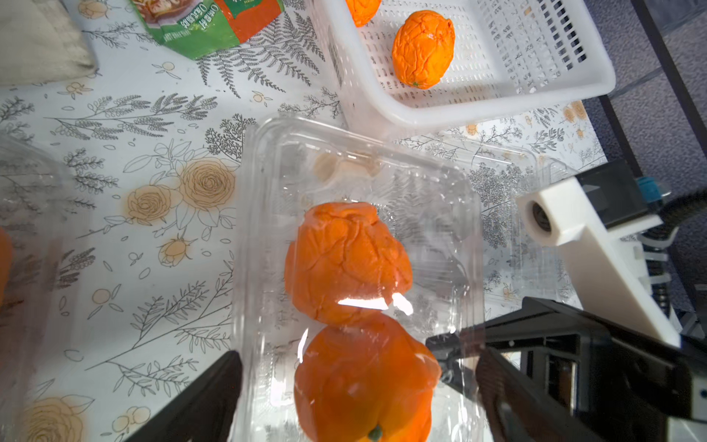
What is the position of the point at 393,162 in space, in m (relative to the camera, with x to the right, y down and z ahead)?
(0.040, -0.059, 0.274)

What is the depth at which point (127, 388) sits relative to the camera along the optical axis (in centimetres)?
16.0

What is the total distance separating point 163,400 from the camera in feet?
0.541

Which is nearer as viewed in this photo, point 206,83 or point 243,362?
point 243,362

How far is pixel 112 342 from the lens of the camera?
0.162m

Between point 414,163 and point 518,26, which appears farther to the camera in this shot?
point 518,26

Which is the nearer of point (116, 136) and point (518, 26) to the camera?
point (116, 136)

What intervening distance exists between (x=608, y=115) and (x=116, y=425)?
30.91 inches

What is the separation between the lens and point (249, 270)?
20.0 centimetres

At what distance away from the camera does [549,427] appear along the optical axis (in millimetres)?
61

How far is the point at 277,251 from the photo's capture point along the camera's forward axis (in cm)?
21.2

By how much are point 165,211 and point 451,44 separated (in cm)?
29.7

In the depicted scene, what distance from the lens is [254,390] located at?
184 millimetres

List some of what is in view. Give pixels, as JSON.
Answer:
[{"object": "clear container", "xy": [355, 161]}]

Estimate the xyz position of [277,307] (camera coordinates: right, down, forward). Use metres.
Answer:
(-0.065, 0.067, 0.202)

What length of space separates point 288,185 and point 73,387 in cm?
18.3

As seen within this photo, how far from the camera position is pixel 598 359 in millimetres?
119

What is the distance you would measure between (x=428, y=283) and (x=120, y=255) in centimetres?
25.7
